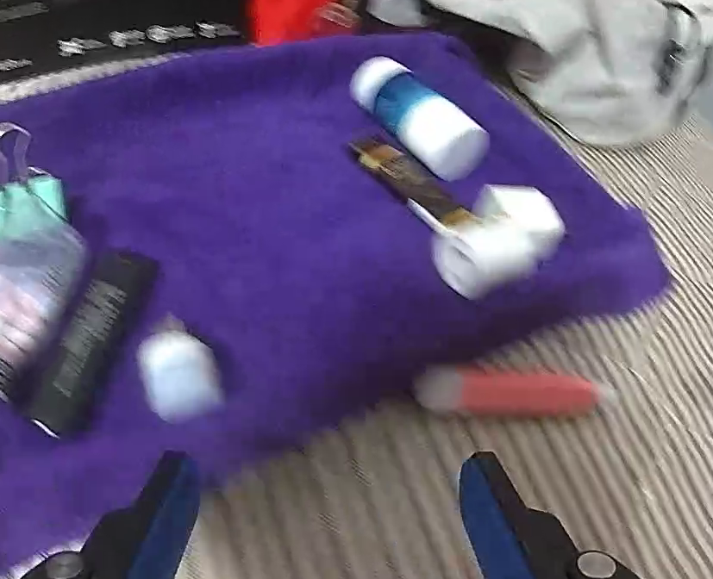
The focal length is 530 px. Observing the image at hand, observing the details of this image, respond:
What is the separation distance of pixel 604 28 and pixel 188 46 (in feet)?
0.926

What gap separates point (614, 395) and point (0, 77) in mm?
421

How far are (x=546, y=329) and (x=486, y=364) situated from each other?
37mm

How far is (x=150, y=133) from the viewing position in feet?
0.868

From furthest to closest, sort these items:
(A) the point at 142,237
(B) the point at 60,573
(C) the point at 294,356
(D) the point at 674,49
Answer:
1. (D) the point at 674,49
2. (A) the point at 142,237
3. (C) the point at 294,356
4. (B) the point at 60,573

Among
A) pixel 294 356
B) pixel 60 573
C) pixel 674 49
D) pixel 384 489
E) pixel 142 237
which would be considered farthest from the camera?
pixel 674 49

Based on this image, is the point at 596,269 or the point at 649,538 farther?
the point at 596,269

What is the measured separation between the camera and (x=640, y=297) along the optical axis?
0.244m

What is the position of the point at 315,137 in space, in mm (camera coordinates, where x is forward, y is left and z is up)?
(286, 22, 85)

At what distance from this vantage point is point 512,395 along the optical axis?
194 millimetres

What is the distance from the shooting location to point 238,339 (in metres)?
0.198

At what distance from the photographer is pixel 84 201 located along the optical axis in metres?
0.229

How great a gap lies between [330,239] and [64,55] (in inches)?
9.62

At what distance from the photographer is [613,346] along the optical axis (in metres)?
0.233

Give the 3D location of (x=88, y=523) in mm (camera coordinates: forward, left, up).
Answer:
(136, 82, -71)

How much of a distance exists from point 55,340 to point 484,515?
16.4 cm

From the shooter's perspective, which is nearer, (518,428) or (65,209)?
(518,428)

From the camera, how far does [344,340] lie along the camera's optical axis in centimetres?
20.6

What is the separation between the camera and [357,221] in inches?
9.81

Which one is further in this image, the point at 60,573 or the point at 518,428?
the point at 518,428

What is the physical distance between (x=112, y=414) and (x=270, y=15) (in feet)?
0.965

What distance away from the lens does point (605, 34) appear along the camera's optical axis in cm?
28.3

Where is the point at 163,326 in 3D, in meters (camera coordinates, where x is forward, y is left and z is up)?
(0.195, 0.074, -0.014)
